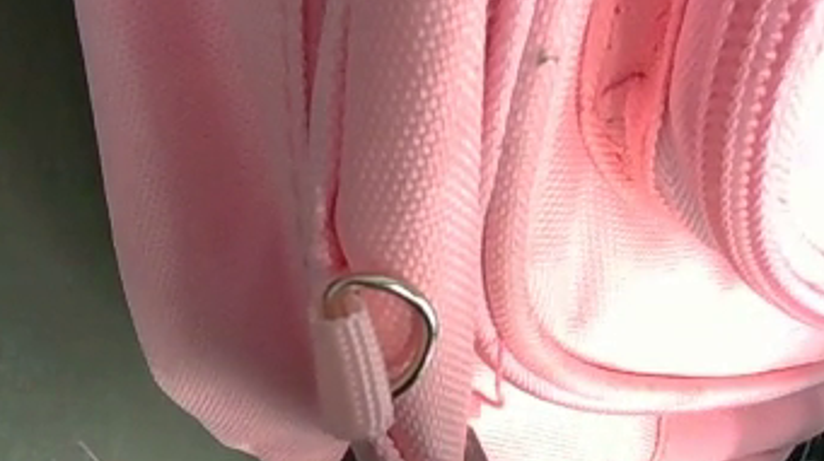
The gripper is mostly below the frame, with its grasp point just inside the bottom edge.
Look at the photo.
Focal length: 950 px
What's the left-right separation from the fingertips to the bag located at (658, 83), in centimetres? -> right 3.0 cm
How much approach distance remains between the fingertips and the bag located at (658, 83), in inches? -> 0.9 in
